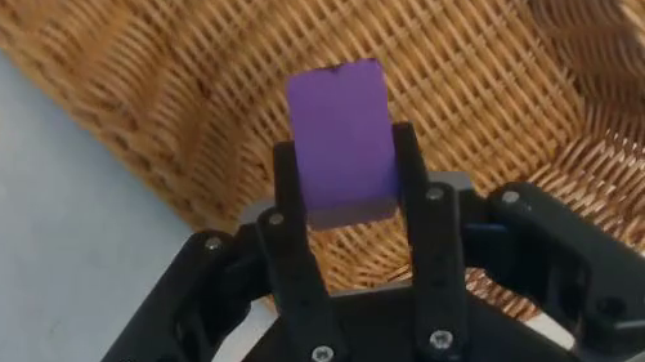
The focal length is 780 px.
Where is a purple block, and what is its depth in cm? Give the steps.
Pixel: (343, 135)
Opposite edges: (297, 151), (392, 136)
Size in pixels = sqrt((392 - 297)**2 + (151 - 136)**2) = 96 px
Real size ~ 2.4 cm
Depth = focal length * real size / size in pixels = 780 * 2.4 / 96 = 19.5 cm
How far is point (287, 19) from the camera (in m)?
0.321
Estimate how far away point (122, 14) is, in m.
0.308
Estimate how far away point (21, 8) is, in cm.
27.3
